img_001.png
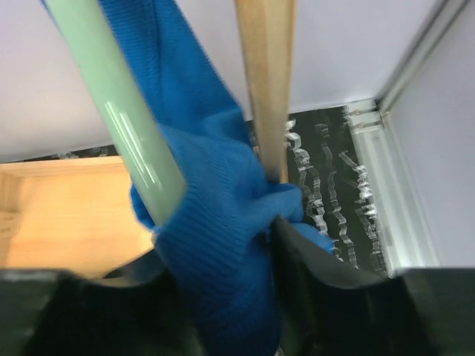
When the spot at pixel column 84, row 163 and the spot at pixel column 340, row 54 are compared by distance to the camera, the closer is the spot at pixel column 340, row 54.
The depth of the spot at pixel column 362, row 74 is 513 millimeters.
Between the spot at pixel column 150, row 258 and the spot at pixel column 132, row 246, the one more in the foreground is the spot at pixel column 150, row 258.
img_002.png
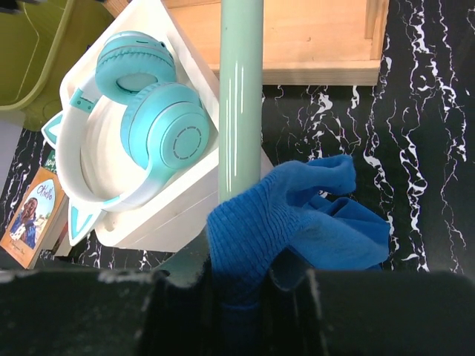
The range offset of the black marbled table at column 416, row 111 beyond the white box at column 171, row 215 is 173 millimeters.
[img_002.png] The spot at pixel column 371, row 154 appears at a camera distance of 487 millimeters.
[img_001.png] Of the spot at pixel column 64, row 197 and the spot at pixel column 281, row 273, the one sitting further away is the spot at pixel column 64, row 197.
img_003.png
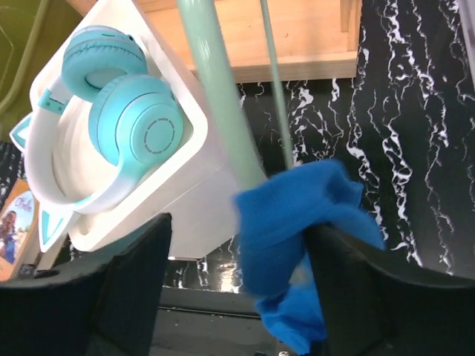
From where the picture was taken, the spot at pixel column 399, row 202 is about 438 millimeters away.
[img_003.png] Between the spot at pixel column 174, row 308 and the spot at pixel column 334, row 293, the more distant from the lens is the spot at pixel column 174, row 308.
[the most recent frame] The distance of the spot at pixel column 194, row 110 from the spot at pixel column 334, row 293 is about 198 millimeters.
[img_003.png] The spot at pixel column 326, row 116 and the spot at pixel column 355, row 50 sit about 115 millimeters from each other.
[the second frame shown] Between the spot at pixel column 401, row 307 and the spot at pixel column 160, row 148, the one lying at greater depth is the spot at pixel column 160, row 148.
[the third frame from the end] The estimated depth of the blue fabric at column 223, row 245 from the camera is 89 millimeters.
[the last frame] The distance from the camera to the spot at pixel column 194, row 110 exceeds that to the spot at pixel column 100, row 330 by 180 millimeters.
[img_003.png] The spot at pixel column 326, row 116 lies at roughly 514 millimeters from the camera.
